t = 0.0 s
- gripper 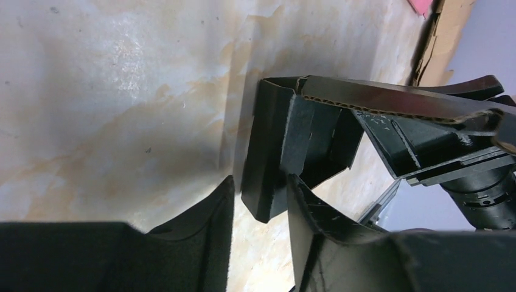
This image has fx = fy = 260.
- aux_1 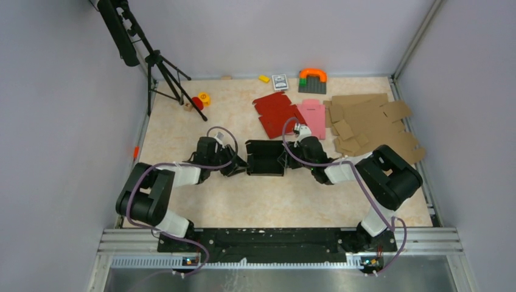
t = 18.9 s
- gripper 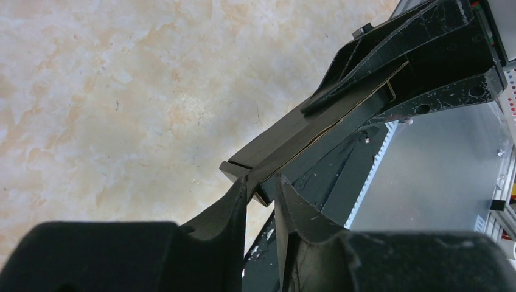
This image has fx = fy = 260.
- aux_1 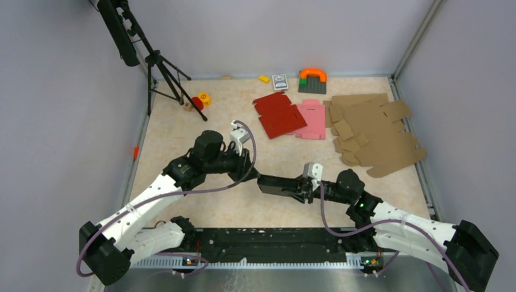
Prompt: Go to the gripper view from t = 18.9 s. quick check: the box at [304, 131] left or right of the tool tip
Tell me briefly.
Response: Right for the box at [304, 131].

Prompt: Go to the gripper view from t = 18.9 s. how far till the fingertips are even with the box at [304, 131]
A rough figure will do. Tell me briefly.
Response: 4 centimeters forward.

